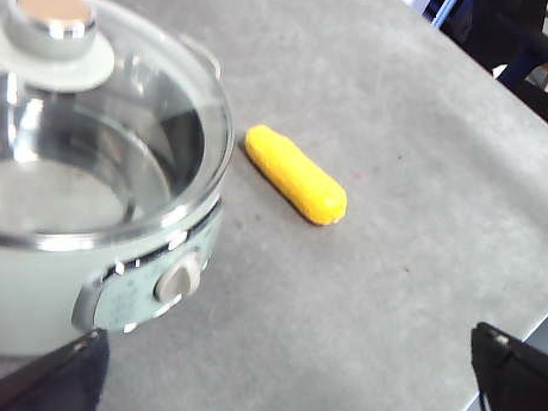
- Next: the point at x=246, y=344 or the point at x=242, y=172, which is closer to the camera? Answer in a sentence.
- The point at x=246, y=344 is nearer.
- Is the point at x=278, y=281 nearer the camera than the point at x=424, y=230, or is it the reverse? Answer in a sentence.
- The closer one is the point at x=278, y=281.
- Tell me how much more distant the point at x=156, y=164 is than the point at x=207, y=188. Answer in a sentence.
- That's about 11.2 centimeters.
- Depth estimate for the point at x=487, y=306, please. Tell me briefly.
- Looks like 56.0 centimeters.
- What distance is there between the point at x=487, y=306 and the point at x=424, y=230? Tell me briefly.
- 10.6 centimeters or so.
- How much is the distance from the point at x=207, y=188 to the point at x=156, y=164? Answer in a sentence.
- I'd say 12.8 centimeters.
